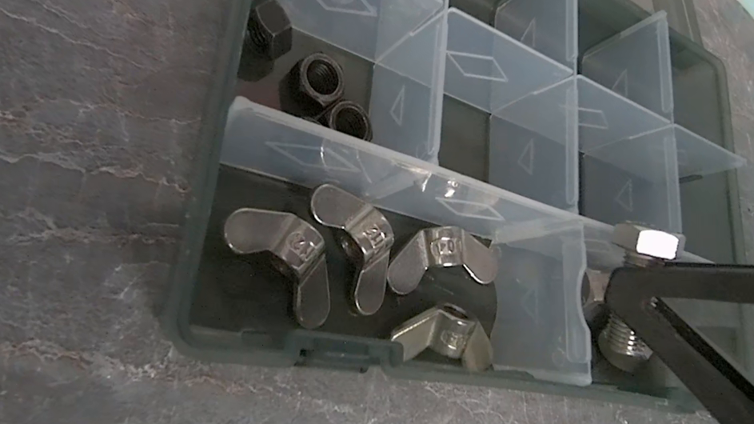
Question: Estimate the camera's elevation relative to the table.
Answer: It's 20.2 centimetres up.

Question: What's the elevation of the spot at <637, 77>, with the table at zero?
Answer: It's 4.1 centimetres up.

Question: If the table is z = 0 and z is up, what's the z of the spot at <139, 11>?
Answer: It's 0.0 centimetres up.

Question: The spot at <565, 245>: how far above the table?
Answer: It's 5.2 centimetres up.

